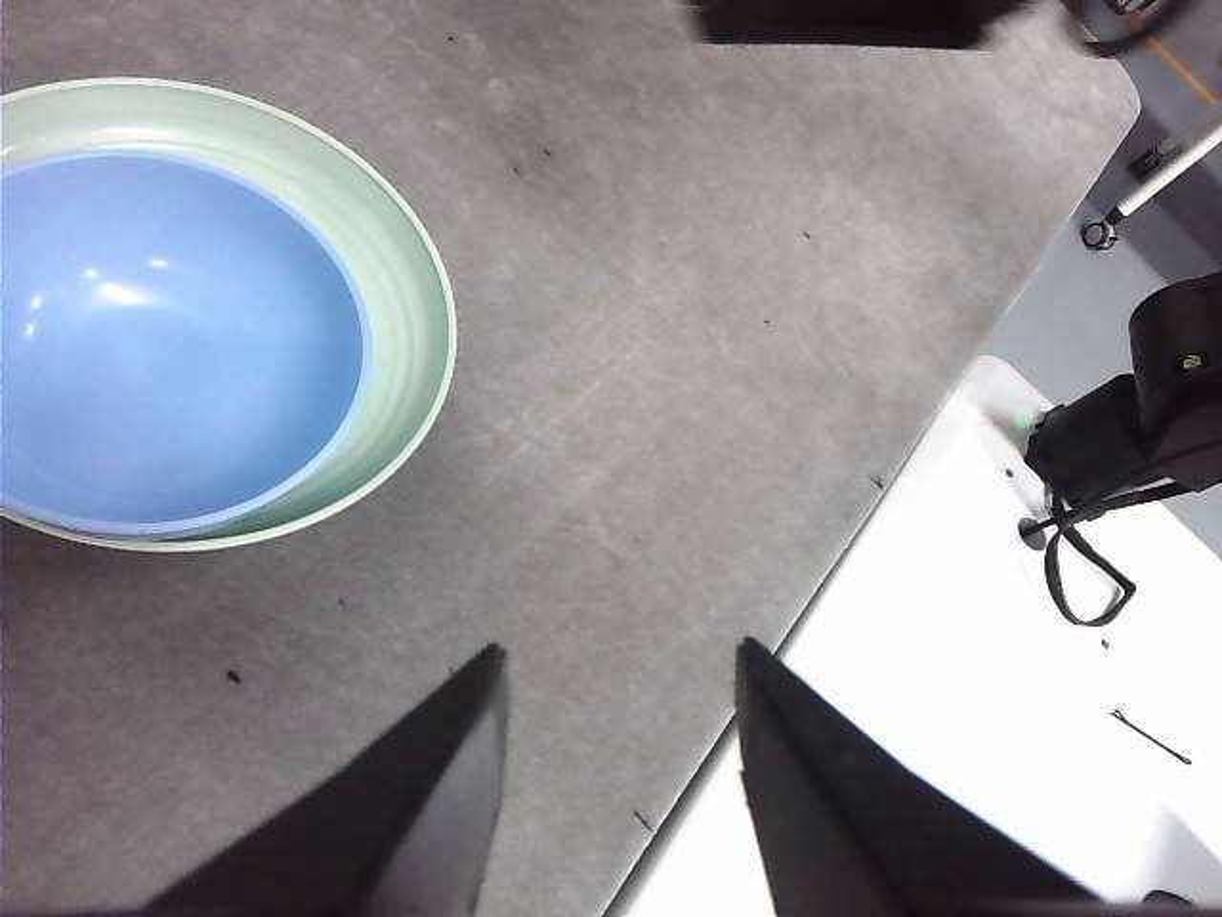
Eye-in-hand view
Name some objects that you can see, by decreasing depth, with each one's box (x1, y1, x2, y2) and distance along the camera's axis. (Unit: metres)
light green plate: [0, 78, 456, 552], 0.339 m
blue bowl: [0, 151, 369, 537], 0.312 m

